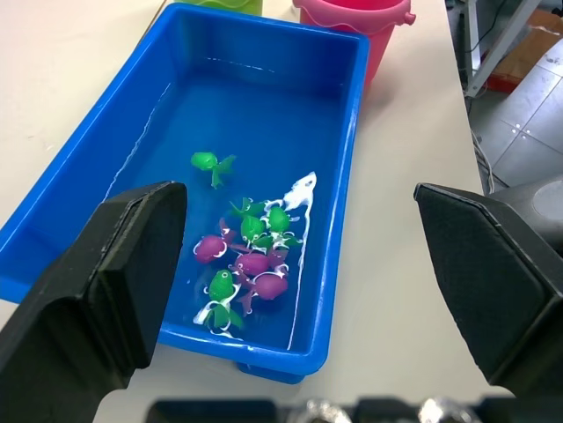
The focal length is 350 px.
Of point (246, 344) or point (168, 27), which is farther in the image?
point (168, 27)

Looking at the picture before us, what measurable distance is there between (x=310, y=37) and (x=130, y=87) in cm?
16.9

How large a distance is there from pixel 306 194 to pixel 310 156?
0.149 ft

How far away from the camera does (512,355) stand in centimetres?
6.4

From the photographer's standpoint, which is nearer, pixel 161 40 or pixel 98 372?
pixel 98 372

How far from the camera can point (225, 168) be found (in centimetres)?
29.7

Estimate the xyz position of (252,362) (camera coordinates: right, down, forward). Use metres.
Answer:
(-0.015, 0.079, 0.179)

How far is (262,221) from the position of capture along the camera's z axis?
269 millimetres

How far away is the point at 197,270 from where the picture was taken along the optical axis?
24.9 cm

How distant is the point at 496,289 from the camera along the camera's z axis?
0.07 m

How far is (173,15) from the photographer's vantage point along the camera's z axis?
1.039 ft

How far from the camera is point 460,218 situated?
78 mm

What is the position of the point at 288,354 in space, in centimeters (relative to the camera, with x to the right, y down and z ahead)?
(0.3, 7.5, 17.9)

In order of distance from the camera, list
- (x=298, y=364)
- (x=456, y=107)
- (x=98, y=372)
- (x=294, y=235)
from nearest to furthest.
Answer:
1. (x=98, y=372)
2. (x=298, y=364)
3. (x=294, y=235)
4. (x=456, y=107)

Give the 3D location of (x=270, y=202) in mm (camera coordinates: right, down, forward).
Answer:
(-9, -7, 282)

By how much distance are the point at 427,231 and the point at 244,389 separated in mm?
177

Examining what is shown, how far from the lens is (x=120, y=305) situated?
0.06 meters

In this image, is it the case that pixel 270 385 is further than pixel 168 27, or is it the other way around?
pixel 168 27

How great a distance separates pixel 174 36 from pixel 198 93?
56mm

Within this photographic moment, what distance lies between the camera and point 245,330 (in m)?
0.23

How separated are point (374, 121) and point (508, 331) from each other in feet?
1.09

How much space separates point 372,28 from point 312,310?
0.862ft

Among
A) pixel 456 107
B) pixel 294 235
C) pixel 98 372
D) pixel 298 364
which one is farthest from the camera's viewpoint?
pixel 456 107
